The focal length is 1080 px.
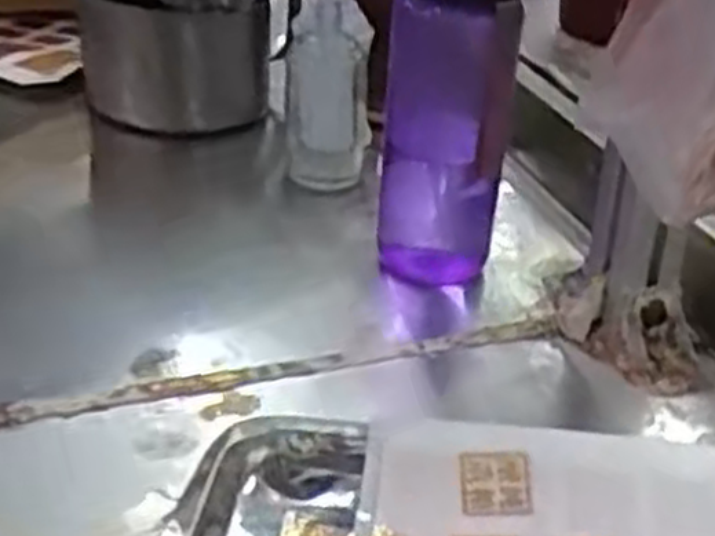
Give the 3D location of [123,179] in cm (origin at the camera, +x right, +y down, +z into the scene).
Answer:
(-17.2, -6.4, 87.2)

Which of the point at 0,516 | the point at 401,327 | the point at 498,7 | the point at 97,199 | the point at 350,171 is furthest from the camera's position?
the point at 97,199

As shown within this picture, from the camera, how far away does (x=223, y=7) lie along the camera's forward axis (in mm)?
765

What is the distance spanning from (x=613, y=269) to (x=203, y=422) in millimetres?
239

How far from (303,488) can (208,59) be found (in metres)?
0.428

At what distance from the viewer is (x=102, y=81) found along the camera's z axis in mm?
855

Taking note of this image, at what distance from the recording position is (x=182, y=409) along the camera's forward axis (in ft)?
1.828

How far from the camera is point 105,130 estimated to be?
0.826m

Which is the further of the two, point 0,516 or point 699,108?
point 0,516

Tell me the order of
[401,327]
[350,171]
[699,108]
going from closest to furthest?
[699,108] < [401,327] < [350,171]

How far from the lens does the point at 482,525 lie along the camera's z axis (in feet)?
1.585

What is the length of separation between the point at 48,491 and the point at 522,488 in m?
0.212

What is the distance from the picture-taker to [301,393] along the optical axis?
0.584 m

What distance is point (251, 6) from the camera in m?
0.774

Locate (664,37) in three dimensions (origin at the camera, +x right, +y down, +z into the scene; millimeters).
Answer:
(124, -94, 436)

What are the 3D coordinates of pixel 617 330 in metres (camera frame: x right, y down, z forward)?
(0.150, 0.035, 0.614)

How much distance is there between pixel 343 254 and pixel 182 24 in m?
0.212

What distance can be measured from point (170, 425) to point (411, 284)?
0.609ft

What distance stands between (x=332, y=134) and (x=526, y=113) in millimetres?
163

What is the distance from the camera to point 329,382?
0.588 metres

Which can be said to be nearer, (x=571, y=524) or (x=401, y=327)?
(x=571, y=524)

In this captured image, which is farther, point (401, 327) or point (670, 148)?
point (401, 327)

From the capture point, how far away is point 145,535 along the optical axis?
0.473m
